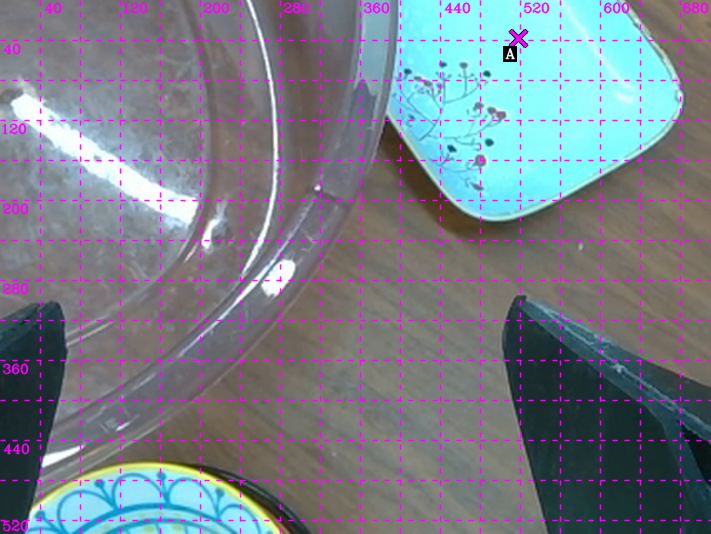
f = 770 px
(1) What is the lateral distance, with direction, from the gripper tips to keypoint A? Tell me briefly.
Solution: About 4.7 inches to the right.
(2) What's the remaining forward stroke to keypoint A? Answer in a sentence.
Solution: Keypoint A is 9.6 inches ahead.
